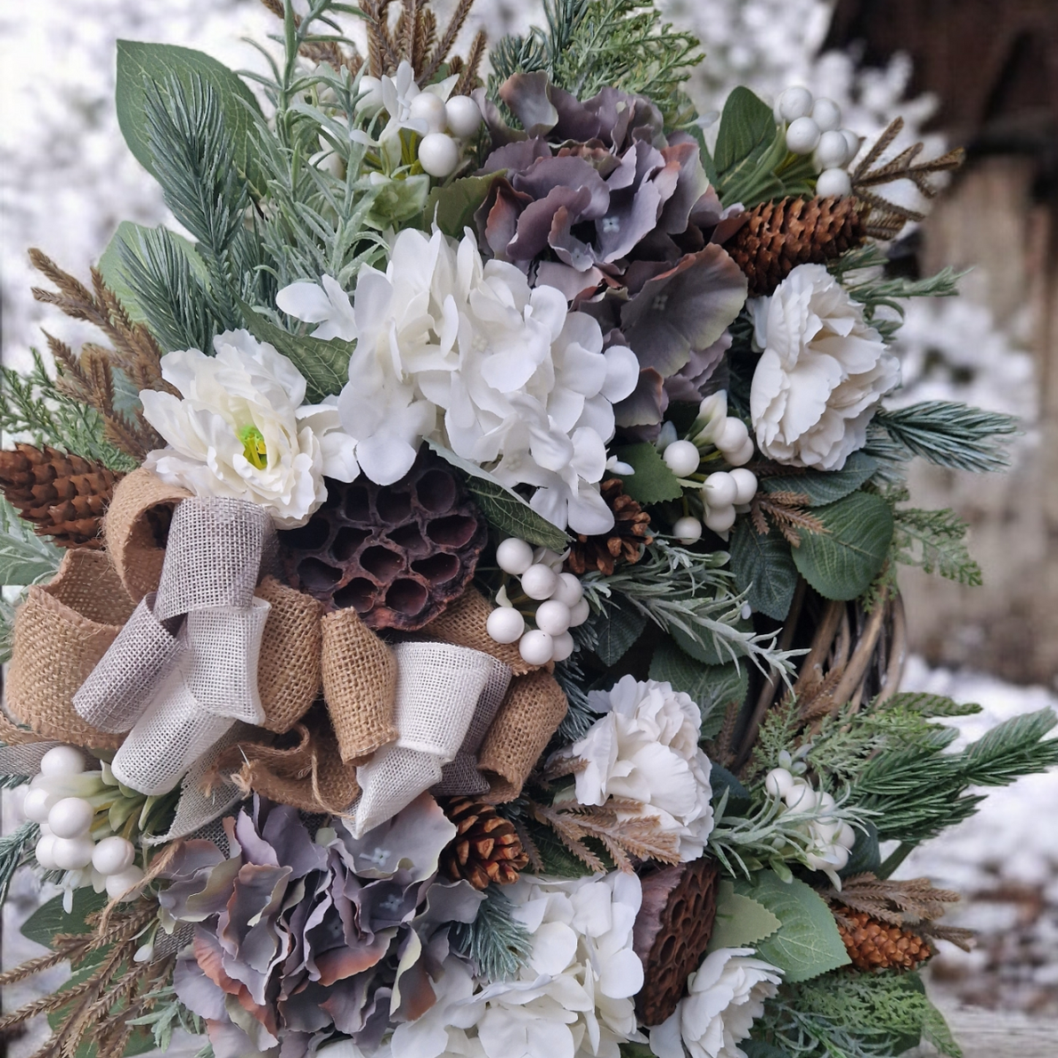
how big is the white berry cluster at (x=77, y=825) lengthwise
Use cm. Tell me briefly.
Somewhere around 5.9 cm.

i wonder if the mauve hydrangea flower at (x=311, y=931) is wider than 30 cm
Return a boolean.
false

depth of the mauve hydrangea flower at (x=311, y=931)
Use cm. Tell me briefly.
Around 66.3 cm.

Find the depth of the white berry cluster at (x=77, y=825). Use cm. Tell me briefly.
Depth: 66.1 cm.

